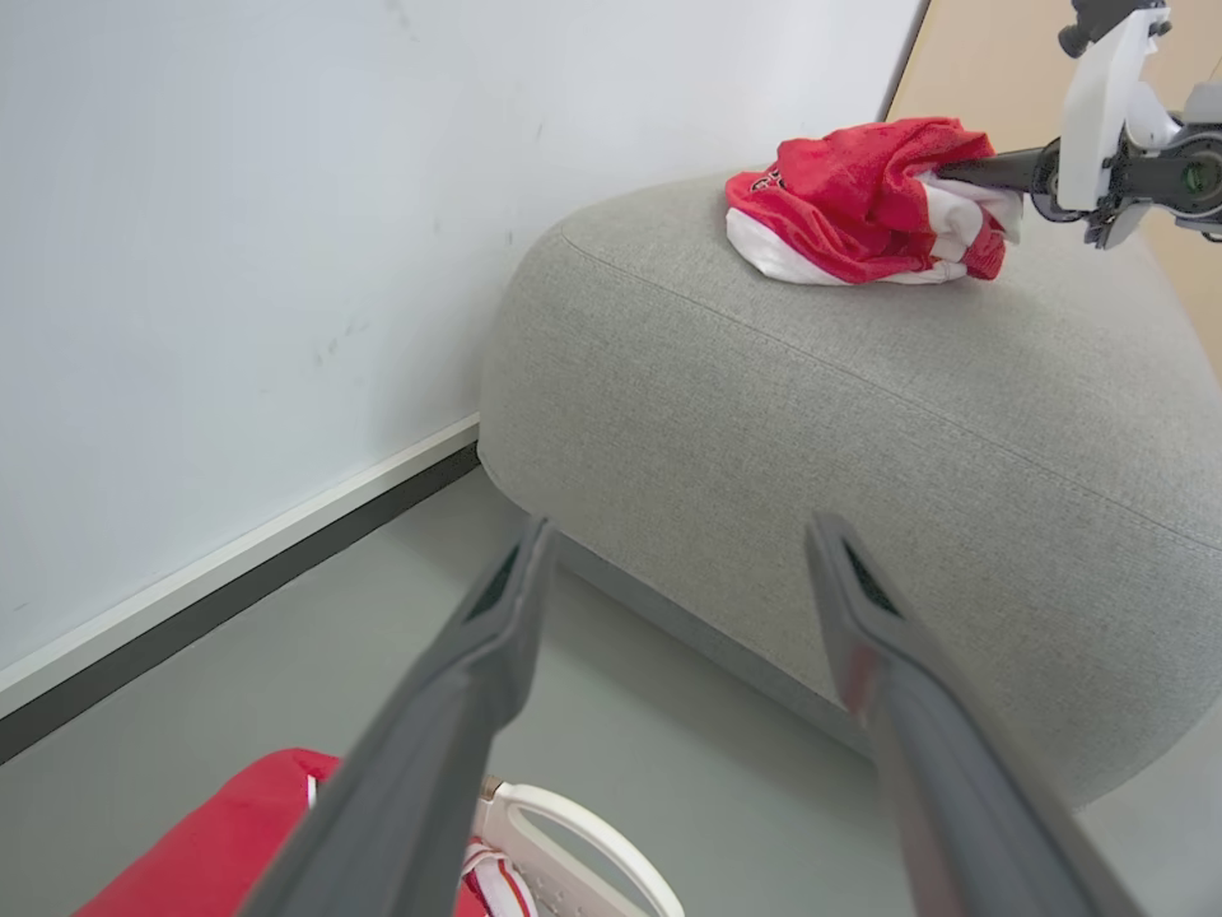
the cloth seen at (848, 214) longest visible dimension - 18.8 cm
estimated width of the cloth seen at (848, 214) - 9.8 cm
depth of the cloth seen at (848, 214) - 39.7 cm
